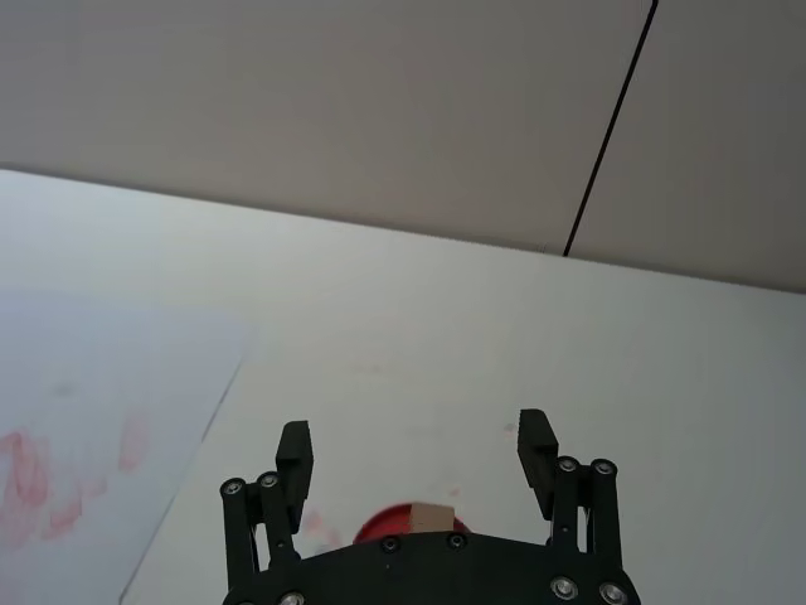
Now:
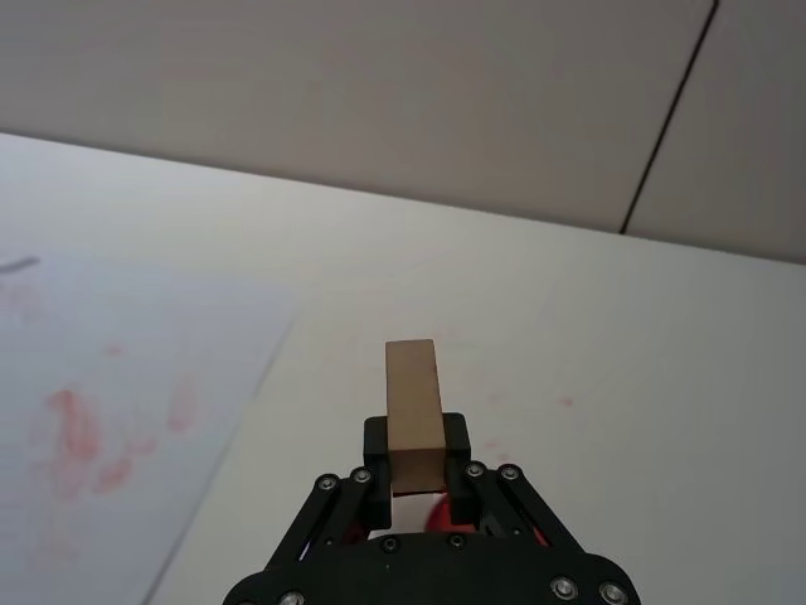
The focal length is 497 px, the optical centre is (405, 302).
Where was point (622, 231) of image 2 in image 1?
[566, 252]
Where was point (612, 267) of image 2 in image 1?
[554, 290]
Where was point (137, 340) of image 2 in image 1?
[89, 380]
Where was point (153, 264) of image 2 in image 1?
[104, 300]
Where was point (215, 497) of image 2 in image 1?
[167, 535]
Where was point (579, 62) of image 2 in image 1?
[519, 96]
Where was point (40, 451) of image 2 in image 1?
out of view
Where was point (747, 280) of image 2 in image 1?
[679, 298]
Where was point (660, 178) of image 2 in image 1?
[599, 202]
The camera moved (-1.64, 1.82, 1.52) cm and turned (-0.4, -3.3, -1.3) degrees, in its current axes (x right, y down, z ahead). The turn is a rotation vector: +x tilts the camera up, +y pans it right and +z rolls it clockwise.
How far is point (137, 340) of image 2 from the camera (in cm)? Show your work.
In image 1: (89, 380)
Lens distortion: small
With the camera's turn undone = (89, 380) rotated by (0.4, 3.3, 1.3) degrees = (127, 367)
Disparity in y = 367 − 340 = 27 px
Pixels from centre = 367 − 302 = 65 px
Depth = (focal length × move down − pixels from centre × move ahead) / disparity = (497 × 1.82 − 65 × 1.52) / 27 = (904.54 − 98.8) / 27 = 805.74 / 27 = 29.8 cm
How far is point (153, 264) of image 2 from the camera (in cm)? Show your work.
In image 1: (104, 300)
Lens distortion: small
With the camera's turn undone = (104, 300) rotated by (0.4, 3.3, 1.3) degrees = (142, 290)
Disparity in y = 290 − 264 = 26 px
Pixels from centre = 290 − 302 = -12 px
Depth = (focal length × move down − pixels from centre × move ahead) / disparity = (497 × 1.82 − (-12) × 1.52) / 26 = (904.54 − (-18.24)) / 26 = 922.78 / 26 = 35.5 cm
